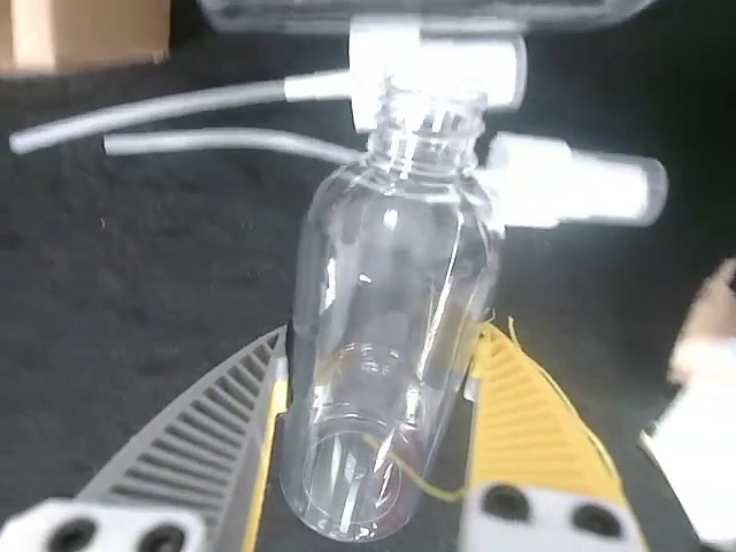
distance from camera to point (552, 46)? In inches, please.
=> Approximately 5.4 inches
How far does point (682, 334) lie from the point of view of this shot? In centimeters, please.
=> Approximately 16.2 centimeters
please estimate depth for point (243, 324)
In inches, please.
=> Approximately 7.4 inches
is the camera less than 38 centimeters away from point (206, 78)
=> Yes
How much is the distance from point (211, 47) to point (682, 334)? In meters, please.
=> Approximately 0.166 meters
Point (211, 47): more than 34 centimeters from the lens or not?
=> No
